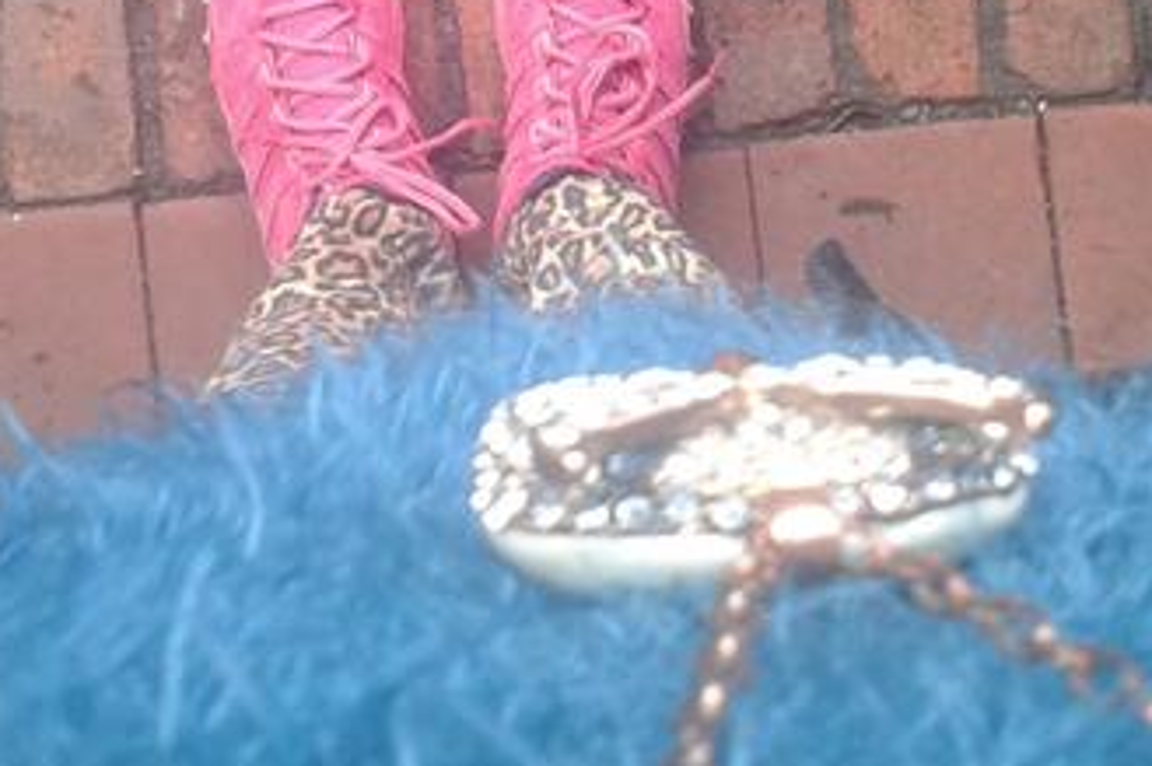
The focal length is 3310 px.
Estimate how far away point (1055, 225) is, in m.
1.631
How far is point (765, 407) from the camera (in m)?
1.085
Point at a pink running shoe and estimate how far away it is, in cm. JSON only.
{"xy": [313, 57], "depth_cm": 160.7}
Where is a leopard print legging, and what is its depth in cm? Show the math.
Pixel: (421, 271)
Edge pixels: (250, 309), (681, 229)
Size in pixels = sqrt((681 - 250)^2 + (309 - 229)^2) = 438 px
Actual size: about 20.6 cm
Depth = focal length * actual size / size in pixels = 3310 * 20.6 / 438 = 155.7 cm
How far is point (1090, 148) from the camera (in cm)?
163.6
